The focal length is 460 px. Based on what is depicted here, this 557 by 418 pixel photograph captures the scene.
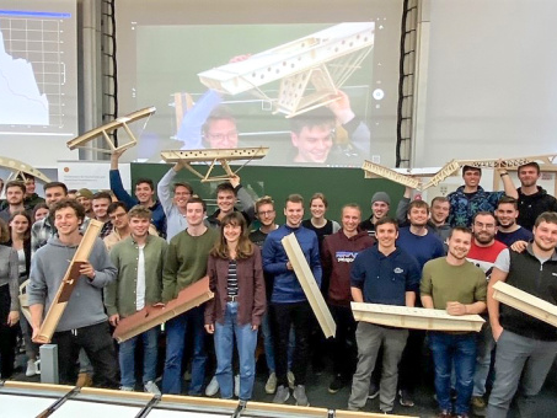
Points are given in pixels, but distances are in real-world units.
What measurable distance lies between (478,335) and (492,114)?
3330mm

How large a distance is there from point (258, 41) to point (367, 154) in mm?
1977

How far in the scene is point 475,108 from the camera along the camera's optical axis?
5531mm

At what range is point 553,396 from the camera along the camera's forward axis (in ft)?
11.7

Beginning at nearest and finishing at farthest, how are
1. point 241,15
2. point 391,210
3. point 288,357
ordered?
point 288,357 < point 391,210 < point 241,15

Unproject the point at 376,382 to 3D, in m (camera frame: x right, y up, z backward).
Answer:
(0.80, -1.41, -3.61)

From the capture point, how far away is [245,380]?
3.33 meters

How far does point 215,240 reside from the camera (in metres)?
3.43

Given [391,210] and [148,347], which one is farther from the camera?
[391,210]

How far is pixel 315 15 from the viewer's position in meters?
5.65

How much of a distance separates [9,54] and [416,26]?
5.03 m

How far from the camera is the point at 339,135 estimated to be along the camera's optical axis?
227 inches

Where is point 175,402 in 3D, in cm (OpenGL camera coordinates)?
(-44, -84, -204)

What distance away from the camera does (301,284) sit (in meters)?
3.20

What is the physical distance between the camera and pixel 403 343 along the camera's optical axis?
3.07m

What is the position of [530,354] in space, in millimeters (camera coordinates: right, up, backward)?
(1544, -893, -2625)

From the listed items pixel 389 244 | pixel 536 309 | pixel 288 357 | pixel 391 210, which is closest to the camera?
pixel 536 309

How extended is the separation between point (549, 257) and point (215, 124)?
14.7 feet

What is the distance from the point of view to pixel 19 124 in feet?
20.1

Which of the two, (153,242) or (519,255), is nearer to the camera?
(519,255)

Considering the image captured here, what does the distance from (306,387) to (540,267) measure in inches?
83.7

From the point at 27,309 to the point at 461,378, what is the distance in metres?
3.25

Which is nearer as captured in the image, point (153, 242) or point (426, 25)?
point (153, 242)
